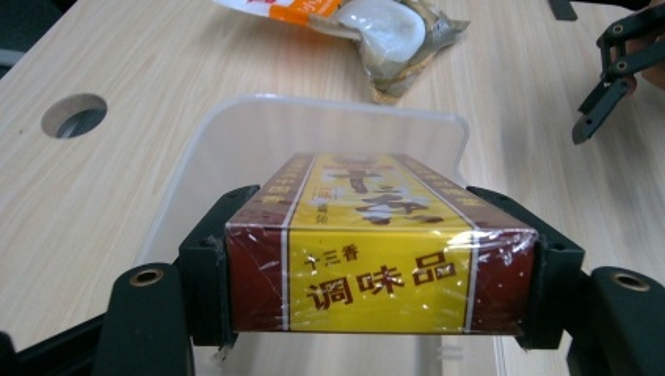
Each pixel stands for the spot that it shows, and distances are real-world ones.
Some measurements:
* **distance pixel (21, 265) to pixel (571, 38):** 50 centimetres
* **pixel (571, 38) range from camera:** 34 centimetres
* **proximity winner pixel (513, 191) vs pixel (63, 301):** Pixel (63, 301)
* **pixel (308, 254)–pixel (63, 301) distance:** 21 centimetres
